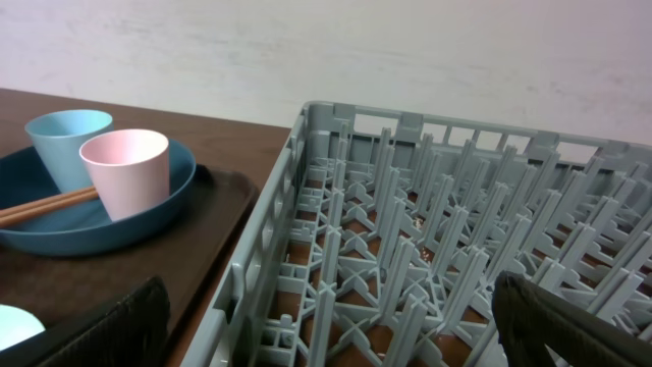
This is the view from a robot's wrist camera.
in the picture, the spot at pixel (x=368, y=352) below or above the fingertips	Below.
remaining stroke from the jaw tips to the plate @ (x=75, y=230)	15.2 centimetres.
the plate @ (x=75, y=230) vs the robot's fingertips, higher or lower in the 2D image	Higher.
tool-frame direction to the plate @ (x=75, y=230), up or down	Down.
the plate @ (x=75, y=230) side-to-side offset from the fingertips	20.2 centimetres left.
